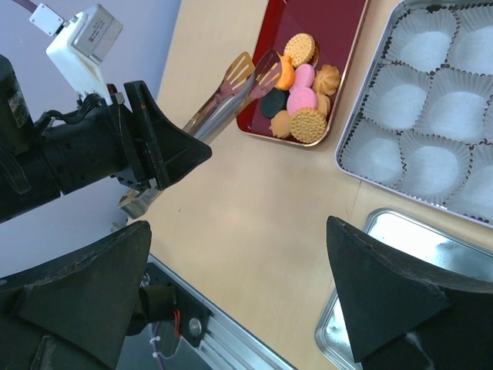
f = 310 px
How far does the camera sit from the orange cookie at (x=300, y=48)?
About 41.9 cm.
Which way is the orange cookie at (x=300, y=48) from the fingertips, left or right, and how far?
Should be 8.0 cm right.
Side of the pink cookie at (x=303, y=96) with respect to the end effector: left or right?
Right, judging by the image.
how far forward must the claw go to be level with the pink cookie at (x=303, y=96)
25.9 cm.
fingertips—the red tray at (x=333, y=21) distance?
Distance is 37.4 cm.
